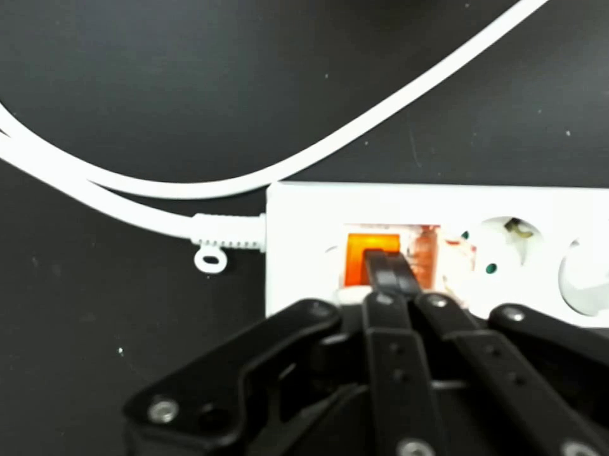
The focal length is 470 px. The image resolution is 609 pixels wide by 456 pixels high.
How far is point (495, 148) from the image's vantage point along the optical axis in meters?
0.199

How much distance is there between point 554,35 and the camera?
0.189 meters

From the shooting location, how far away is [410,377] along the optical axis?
90mm

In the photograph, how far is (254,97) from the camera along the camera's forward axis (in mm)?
189

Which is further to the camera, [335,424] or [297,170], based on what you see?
[297,170]

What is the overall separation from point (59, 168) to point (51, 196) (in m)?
0.014

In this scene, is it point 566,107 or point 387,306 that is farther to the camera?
point 566,107

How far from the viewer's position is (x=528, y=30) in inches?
7.40

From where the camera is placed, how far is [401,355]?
9.6 centimetres

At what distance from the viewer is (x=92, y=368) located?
0.215 meters

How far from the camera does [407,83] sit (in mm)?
190

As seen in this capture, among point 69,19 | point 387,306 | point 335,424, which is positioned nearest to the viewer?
point 335,424

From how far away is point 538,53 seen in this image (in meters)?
0.191

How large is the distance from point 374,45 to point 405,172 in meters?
0.053

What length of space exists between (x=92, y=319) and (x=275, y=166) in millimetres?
108

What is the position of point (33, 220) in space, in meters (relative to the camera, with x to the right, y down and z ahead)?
(-0.115, -0.003, 0.197)

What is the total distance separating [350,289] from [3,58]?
0.525ft

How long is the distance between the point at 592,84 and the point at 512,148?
0.040m

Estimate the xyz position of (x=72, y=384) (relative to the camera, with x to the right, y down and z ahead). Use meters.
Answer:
(-0.108, 0.074, 0.217)

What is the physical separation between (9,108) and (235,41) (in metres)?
0.094

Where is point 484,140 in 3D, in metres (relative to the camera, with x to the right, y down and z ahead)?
(0.077, -0.037, 0.198)

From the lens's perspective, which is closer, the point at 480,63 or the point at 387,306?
the point at 387,306

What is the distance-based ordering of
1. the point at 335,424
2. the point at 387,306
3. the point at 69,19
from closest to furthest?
the point at 335,424 < the point at 387,306 < the point at 69,19
